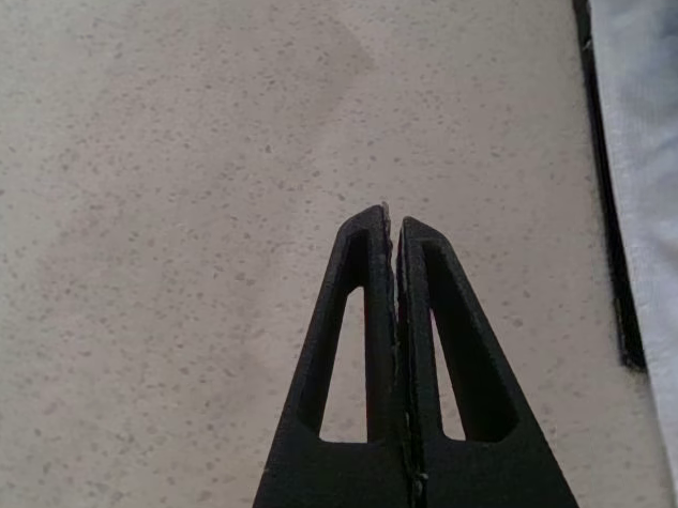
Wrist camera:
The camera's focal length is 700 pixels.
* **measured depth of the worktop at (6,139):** 358 mm.
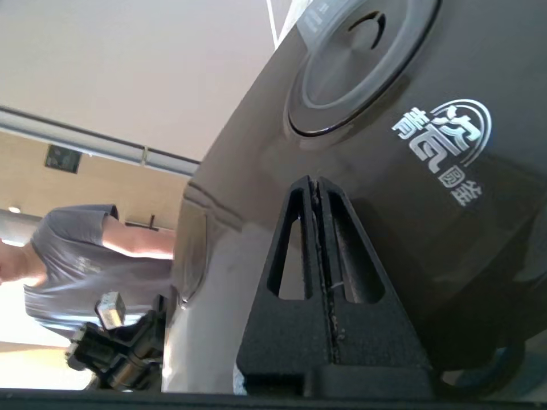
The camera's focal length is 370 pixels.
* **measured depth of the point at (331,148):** 156 mm.
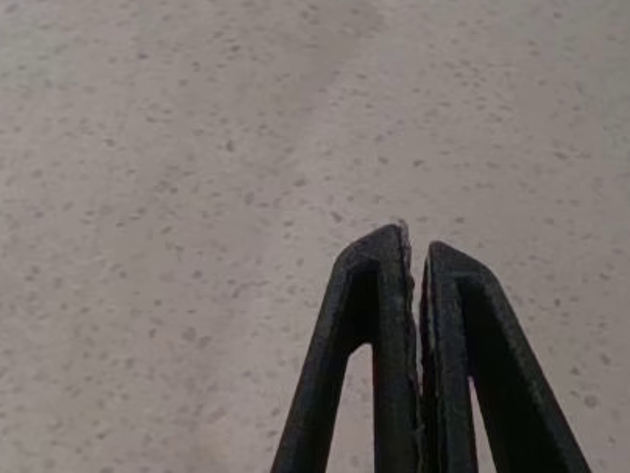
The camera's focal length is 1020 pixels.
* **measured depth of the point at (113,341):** 322 mm.
